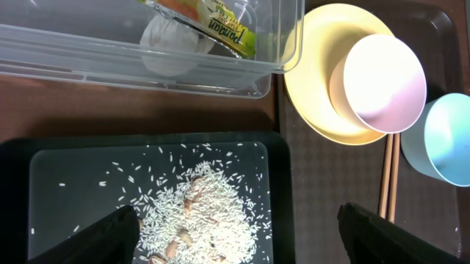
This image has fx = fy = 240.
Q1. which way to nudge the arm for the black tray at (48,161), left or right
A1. left

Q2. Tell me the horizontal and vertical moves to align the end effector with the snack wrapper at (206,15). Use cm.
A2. 3.3 left, 7.4 up

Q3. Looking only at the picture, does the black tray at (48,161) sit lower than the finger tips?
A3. no

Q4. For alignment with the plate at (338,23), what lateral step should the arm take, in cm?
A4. 13.8 right

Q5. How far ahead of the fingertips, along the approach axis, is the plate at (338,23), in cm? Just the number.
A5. 28.1

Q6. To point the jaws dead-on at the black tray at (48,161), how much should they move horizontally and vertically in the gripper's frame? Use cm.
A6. 18.6 left, 5.7 down

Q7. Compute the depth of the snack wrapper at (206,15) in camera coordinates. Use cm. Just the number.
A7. 26.2

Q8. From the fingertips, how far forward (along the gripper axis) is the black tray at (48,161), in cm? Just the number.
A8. 12.6

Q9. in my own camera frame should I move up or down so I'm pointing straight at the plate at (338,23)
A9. up

